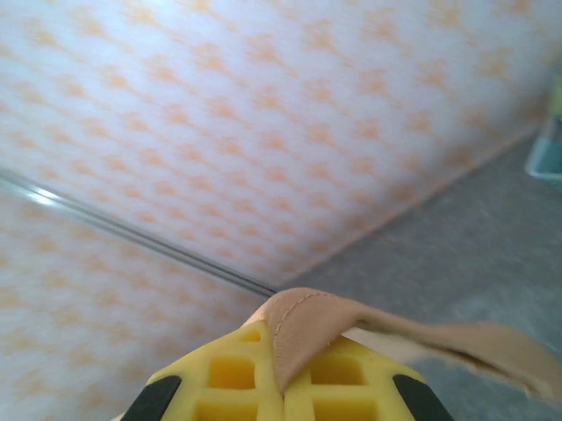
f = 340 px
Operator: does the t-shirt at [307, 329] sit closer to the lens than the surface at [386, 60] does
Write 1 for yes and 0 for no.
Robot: 1
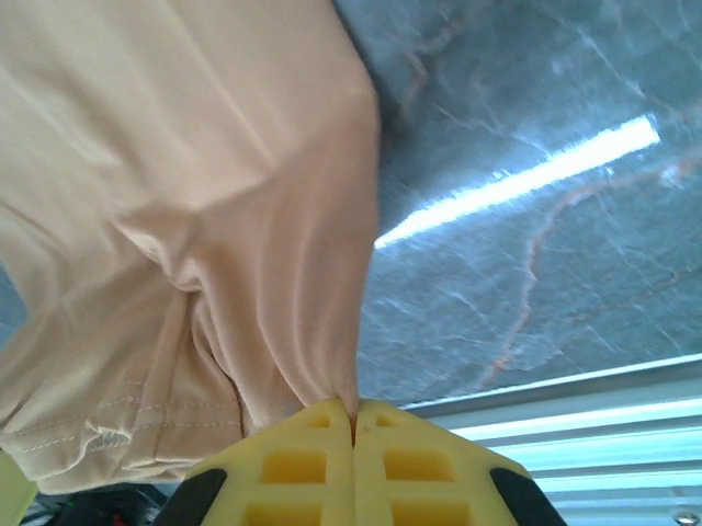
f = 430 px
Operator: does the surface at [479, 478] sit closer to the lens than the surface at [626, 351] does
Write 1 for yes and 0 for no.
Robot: 1
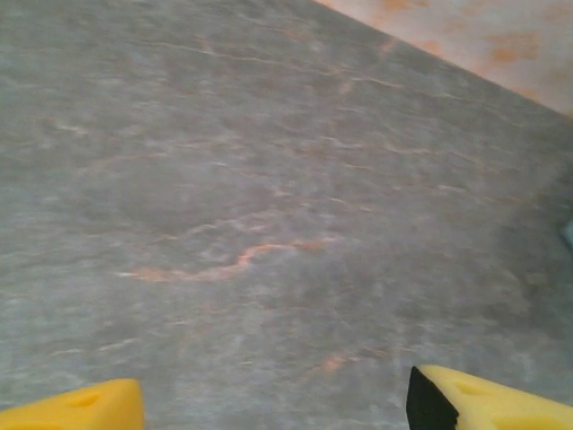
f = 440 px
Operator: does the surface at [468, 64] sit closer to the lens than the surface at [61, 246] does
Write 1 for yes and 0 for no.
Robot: 0
